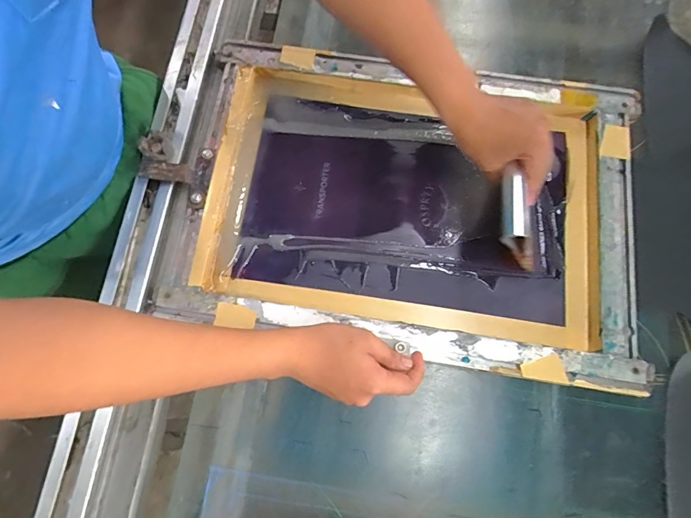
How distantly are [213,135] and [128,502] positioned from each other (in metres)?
0.451

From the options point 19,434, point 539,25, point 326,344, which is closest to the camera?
point 326,344

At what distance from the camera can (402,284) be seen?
0.505 meters

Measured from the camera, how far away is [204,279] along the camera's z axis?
1.612 ft

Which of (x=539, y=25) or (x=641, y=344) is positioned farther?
(x=539, y=25)

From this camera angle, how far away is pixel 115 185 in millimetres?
490

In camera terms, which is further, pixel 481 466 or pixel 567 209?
pixel 567 209

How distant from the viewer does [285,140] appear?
0.557 m

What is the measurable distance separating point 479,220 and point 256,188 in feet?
0.980

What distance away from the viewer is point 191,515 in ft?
1.442

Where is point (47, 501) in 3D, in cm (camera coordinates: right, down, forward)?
(-31.7, 25.7, 41.7)

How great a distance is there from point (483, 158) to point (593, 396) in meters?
0.299

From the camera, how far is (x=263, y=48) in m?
0.558

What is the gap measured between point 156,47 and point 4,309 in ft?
5.736

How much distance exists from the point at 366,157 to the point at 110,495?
516mm

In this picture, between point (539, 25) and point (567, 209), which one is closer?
point (567, 209)

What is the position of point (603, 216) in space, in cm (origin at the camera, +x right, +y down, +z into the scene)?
(31.6, -5.2, 49.4)

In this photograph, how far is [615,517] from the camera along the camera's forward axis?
436 mm

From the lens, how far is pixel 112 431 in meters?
0.450

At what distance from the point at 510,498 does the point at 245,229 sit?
444mm

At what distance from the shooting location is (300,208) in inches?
21.12

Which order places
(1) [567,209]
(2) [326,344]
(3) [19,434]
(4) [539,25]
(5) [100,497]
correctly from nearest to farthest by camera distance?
(2) [326,344] < (5) [100,497] < (1) [567,209] < (4) [539,25] < (3) [19,434]

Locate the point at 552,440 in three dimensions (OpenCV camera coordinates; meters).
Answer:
(0.235, 0.206, 0.458)
